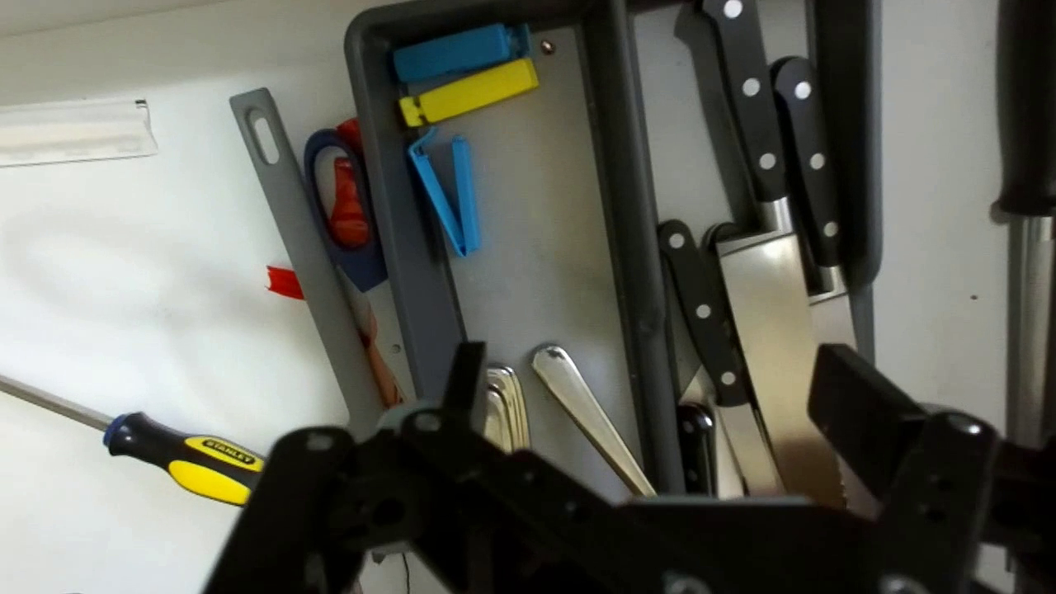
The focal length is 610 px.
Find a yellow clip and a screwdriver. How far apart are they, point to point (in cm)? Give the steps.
Yellow clip: at (471, 91), depth ≈ 27.8 cm
Screwdriver: at (186, 459), depth ≈ 32.4 cm
Gap in the image plane ≈ 24.0 cm
Depth gap = 32.4 − 27.8 = 4.6 cm
Total distance = √(gap in the image plane² + depth gap²) = √(24.0² + 4.6²) = 24.4 cm
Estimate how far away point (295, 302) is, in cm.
32.4
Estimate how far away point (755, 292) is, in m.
0.299
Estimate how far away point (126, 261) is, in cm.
31.7
